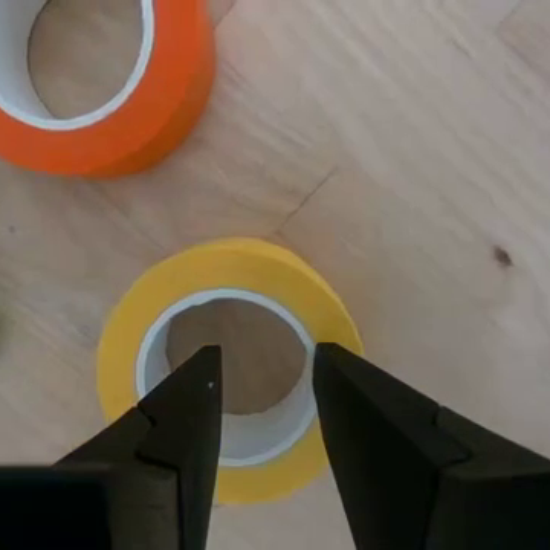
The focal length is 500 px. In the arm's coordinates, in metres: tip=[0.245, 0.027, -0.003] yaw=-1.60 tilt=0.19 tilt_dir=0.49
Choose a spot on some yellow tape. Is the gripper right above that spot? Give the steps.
Yellow tape: pixel (142, 330)
Where the gripper would land: (268, 351)
Gap right in the image ≈ -0.025 m
Gap up in the image ≈ 0.009 m
Image right, in the arm's axes = (cos(yaw), sin(yaw)) = (cos(-1.60), sin(-1.60)) = (-0.029, -1.000)
Image up, in the arm's axes = (-sin(yaw), cos(yaw)) = (1.000, -0.029)
Move = gap right × image right + gap up × image up = -0.025 × (-0.029, -1.000) + 0.009 × (1.000, -0.029) = (0.010, 0.025) m
Target = tip + move = (0.245, 0.027) + (0.010, 0.025) = (0.255, 0.052) m
Distance to move = √(0.010² + 0.025²) = 0.027 m
Lined up (within 0.02 m)? 0.027 ≥ 0.02, so no
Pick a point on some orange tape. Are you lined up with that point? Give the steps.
Orange tape: pixel (74, 77)
Where the gripper would land: (268, 351)
Gap right in the image ≈ -0.044 m
Gap up in the image ≈ 0.061 m
Image right, in the arm's axes = (cos(yaw), sin(yaw)) = (cos(-1.60), sin(-1.60)) = (-0.029, -1.000)
Image up, in the arm's axes = (-sin(yaw), cos(yaw)) = (1.000, -0.029)
Move = gap right × image right + gap up × image up = -0.044 × (-0.029, -1.000) + 0.061 × (1.000, -0.029) = (0.062, 0.042) m
Target = tip + move = (0.245, 0.027) + (0.062, 0.042) = (0.307, 0.069) m
Distance to move = √(0.062² + 0.042²) = 0.075 m
Lined up (within 0.02 m)? 0.075 ≥ 0.02, so no
